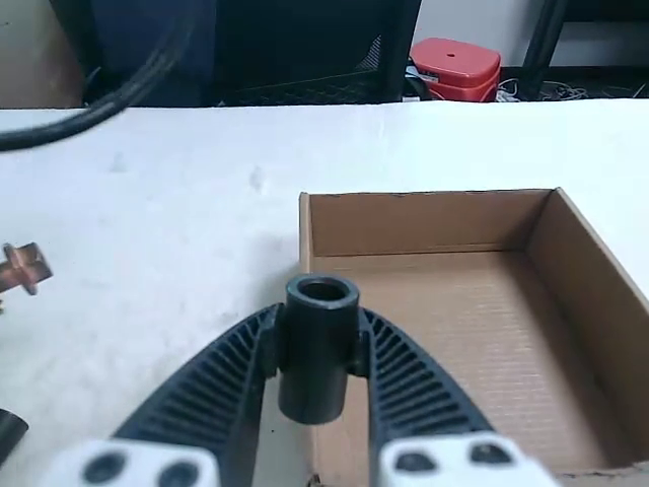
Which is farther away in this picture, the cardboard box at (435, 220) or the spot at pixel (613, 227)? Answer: Farther: the spot at pixel (613, 227)
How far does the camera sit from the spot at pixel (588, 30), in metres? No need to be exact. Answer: I'd say 1.84 m.
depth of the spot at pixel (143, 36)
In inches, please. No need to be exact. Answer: Close to 22 in.
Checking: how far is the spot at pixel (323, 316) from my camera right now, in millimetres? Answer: Estimated at 117 mm.
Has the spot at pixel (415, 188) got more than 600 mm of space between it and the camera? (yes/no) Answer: No
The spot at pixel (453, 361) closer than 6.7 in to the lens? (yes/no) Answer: No
